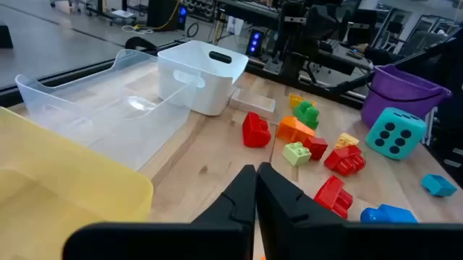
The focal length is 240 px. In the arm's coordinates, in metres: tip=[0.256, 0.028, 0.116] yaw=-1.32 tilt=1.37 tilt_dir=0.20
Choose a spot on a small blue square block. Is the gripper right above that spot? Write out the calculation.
Small blue square block: pixel (441, 188)
Going straight down, the gripper lands: below the image
Offset right in the image ≈ 0.371 m
Offset up in the image ≈ 0.191 m
Image right, in the arm's axes = (cos(yaw), sin(yaw)) = (cos(-1.32), sin(-1.32)) = (0.248, -0.969)
Image up, in the arm's axes = (-sin(yaw), cos(yaw)) = (0.969, 0.248)
Move = offset right × image right + offset up × image up = 0.371 × (0.248, -0.969) + 0.191 × (0.969, 0.248) = (0.277, -0.312) m
New position = tip + move = (0.256, 0.028) + (0.277, -0.312) = (0.533, -0.284) m
Length of the move = √(0.277² + (-0.312)²) = 0.417 m
Lined up (within 0.02 m)? 0.417 ≥ 0.02, so no
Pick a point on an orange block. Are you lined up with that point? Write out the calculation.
Orange block: pixel (293, 131)
Going straight down, the gripper lands: below the image
Offset right in the image ≈ 0.125 m
Offset up in the image ≈ 0.267 m
Image right, in the arm's axes = (cos(yaw), sin(yaw)) = (cos(-1.32), sin(-1.32)) = (0.248, -0.969)
Image up, in the arm's axes = (-sin(yaw), cos(yaw)) = (0.969, 0.248)
Move = offset right × image right + offset up × image up = 0.125 × (0.248, -0.969) + 0.267 × (0.969, 0.248) = (0.290, -0.055) m
New position = tip + move = (0.256, 0.028) + (0.290, -0.055) = (0.546, -0.027) m
Length of the move = √(0.290² + (-0.055)²) = 0.295 m
Lined up (within 0.02 m)? 0.295 ≥ 0.02, so no
